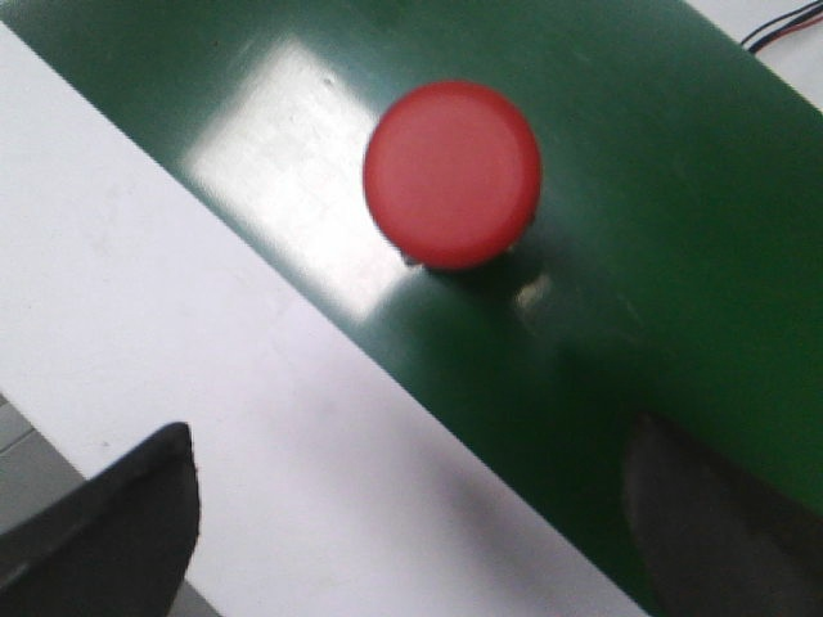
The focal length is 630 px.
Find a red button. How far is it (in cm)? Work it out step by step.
Position in the image: (453, 154)
Endpoints: (452, 81), (452, 268)
Size in pixels = 268 - 81 = 187 px
Real size: about 3.1 cm
Distance from the camera = focal length * real size / size in pixels = 630 * 3.1 / 187 = 10.4 cm
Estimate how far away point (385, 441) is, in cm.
28.2
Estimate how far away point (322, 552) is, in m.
0.287
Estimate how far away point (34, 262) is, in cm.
29.7
